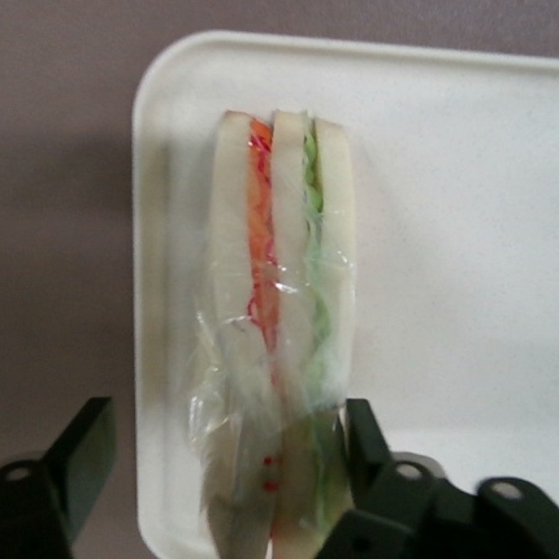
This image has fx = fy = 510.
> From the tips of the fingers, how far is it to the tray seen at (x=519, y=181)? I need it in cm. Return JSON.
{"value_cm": 14.1}
